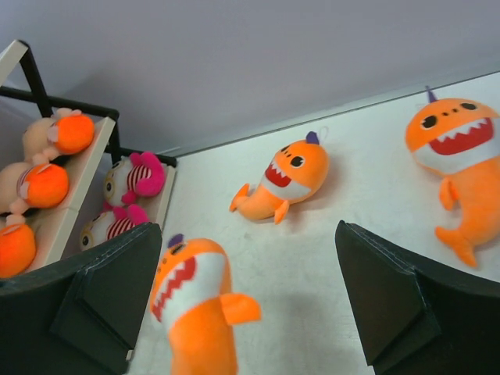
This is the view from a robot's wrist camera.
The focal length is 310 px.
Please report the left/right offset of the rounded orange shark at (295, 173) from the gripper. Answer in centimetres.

8.2 centimeters to the right

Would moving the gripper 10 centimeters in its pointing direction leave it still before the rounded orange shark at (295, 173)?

yes

